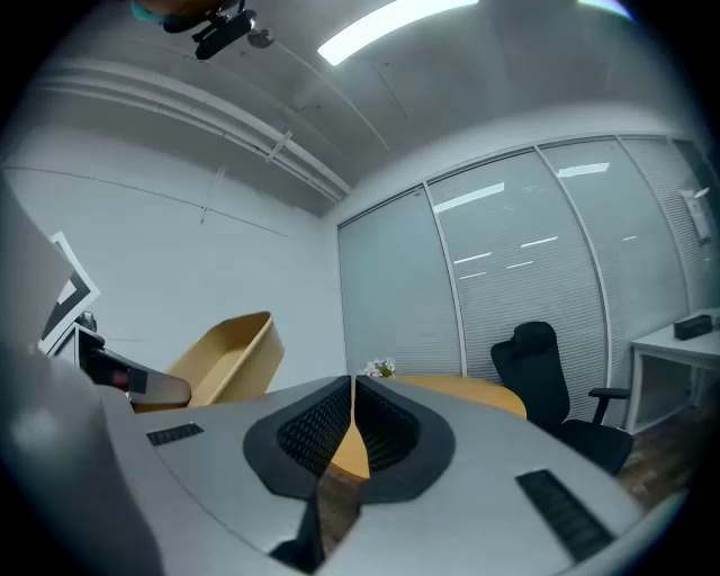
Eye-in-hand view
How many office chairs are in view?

Just one.

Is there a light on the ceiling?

Yes, there is.

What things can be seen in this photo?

There is an office chair, a wooden table, some flowers, a tan bin, a white desk, glass panels and a gripper.

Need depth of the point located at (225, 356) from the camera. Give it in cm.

About 18.9 cm

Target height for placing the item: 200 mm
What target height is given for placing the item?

The target height given is 200 mm.

